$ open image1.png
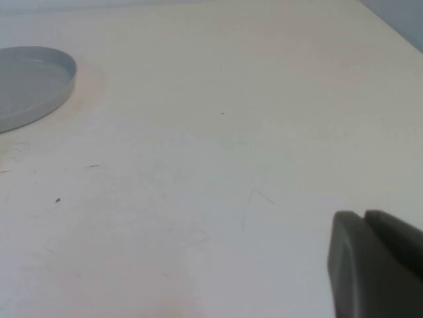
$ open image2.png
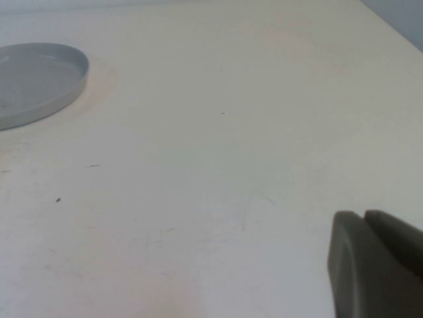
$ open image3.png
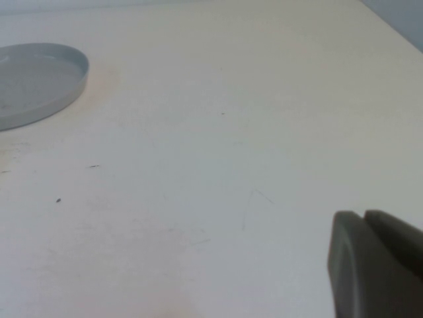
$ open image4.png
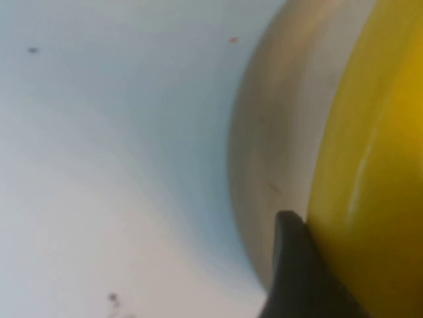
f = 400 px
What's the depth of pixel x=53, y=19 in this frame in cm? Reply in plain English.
The camera is separated from pixel x=53, y=19 by 20.9 centimetres.

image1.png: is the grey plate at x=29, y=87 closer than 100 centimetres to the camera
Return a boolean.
True

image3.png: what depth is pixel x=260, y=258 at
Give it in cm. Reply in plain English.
Pixel x=260, y=258 is at a depth of 29.3 centimetres.

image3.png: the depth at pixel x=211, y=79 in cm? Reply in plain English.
Pixel x=211, y=79 has a depth from the camera of 49.8 centimetres.

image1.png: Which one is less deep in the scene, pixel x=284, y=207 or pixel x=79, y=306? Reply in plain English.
Depth-wise, of pixel x=284, y=207 and pixel x=79, y=306, the nearer is pixel x=79, y=306.

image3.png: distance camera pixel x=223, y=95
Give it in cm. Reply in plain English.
From where the picture was taken, pixel x=223, y=95 is about 46.8 centimetres away.

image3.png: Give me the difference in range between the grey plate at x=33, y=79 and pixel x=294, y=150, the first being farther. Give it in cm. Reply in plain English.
The depth of the grey plate at x=33, y=79 exceeds that of pixel x=294, y=150 by 11.4 centimetres.

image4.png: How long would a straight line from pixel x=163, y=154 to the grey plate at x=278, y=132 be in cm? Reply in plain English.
A string stretched from pixel x=163, y=154 to the grey plate at x=278, y=132 would measure 5.7 centimetres.

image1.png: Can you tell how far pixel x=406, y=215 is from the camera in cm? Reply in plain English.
From the lens, pixel x=406, y=215 is about 32.2 centimetres away.

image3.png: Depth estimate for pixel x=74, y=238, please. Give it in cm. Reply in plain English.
Measured from the camera, pixel x=74, y=238 is 31.0 centimetres away.

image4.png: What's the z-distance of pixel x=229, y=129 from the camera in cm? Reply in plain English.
Pixel x=229, y=129 has a depth from the camera of 19.6 centimetres.

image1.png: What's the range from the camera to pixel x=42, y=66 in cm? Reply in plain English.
From the lens, pixel x=42, y=66 is about 52.9 centimetres away.

